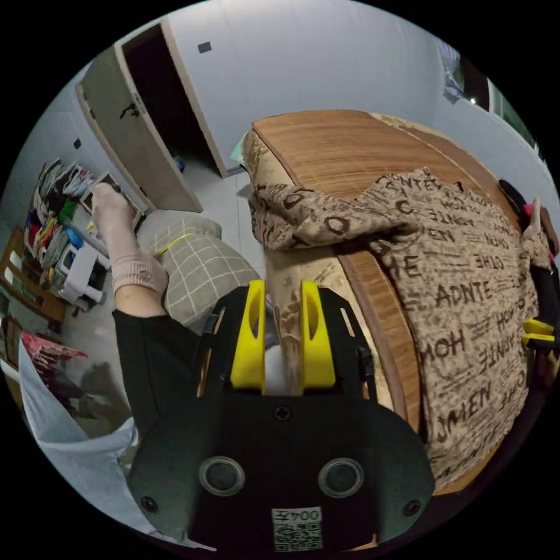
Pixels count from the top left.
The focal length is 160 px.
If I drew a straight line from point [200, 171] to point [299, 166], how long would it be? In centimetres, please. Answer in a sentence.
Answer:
The direct distance between point [200, 171] and point [299, 166] works out to 241.8 cm.
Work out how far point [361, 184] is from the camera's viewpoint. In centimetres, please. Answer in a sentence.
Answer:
The distance between the lens and point [361, 184] is 31.2 cm.
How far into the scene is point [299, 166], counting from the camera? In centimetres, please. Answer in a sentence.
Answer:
Along the camera's viewing axis, point [299, 166] is 37.2 cm out.
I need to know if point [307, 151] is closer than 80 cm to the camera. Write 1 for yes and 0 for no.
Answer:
1
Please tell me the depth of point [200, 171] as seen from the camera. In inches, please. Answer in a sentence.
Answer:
The z-distance from the camera to point [200, 171] is 75.5 in.
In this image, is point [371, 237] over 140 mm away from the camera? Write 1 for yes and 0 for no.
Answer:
1
